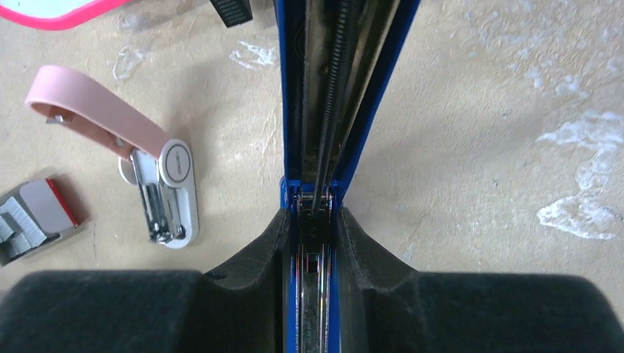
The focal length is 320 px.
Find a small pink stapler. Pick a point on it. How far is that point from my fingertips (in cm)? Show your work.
Where the fingertips would meet: at (314, 214), depth ≈ 15.0 cm
Small pink stapler: at (74, 102), depth ≈ 11.6 cm
Ahead = object depth - fingertip depth = 11.6 - 15.0 = -3.4 cm
Right of the fingertips ≈ -8.8 cm
Down from the fingertips ≈ -4.4 cm
Distance = √(ahead² + right² + down²) = √((-3.4)² + (-8.8)² + (-4.4)²) = 10.4 cm
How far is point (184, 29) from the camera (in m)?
0.168
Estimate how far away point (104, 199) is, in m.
0.204
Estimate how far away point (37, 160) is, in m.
0.209
